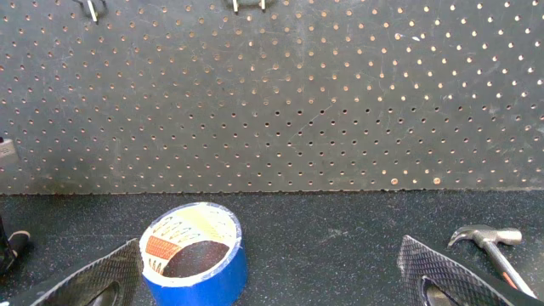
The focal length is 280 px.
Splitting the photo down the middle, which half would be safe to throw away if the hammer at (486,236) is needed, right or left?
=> left
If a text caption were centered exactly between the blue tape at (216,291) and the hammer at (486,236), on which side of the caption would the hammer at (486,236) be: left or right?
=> right
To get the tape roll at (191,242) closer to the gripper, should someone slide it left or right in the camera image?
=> right
